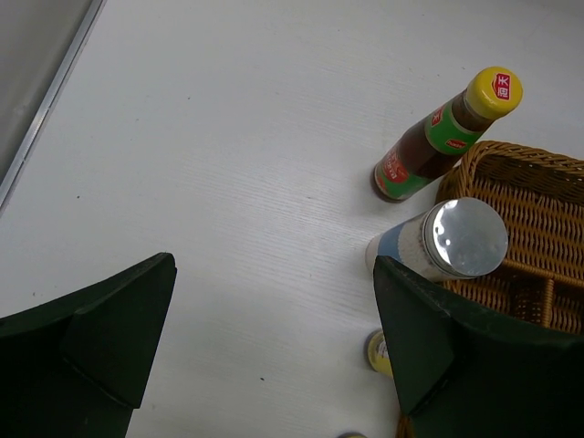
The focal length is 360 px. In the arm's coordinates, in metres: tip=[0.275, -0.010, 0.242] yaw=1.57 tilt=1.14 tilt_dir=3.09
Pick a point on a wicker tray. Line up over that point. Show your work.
Wicker tray: at (534, 186)
Where the gripper would land: (253, 294)
Offset right in the picture: about 0.319 m
Offset up in the picture: about 0.123 m
Picture right, in the arm's axes = (cos(yaw), sin(yaw)) = (cos(1.57), sin(1.57)) = (0.001, 1.000)
Picture up, in the arm's axes = (-sin(yaw), cos(yaw)) = (-1.000, 0.001)
Move = offset right * picture right + offset up * picture up = 0.319 * (0.001, 1.000) + 0.123 * (-1.000, 0.001) = (-0.123, 0.319) m
Target = tip + move = (0.275, -0.010) + (-0.123, 0.319) = (0.152, 0.309) m
Length of the move = sqrt((-0.123)^2 + 0.319^2) = 0.342 m
Lined up already (within 0.02 m)? 0.342 >= 0.02, so no
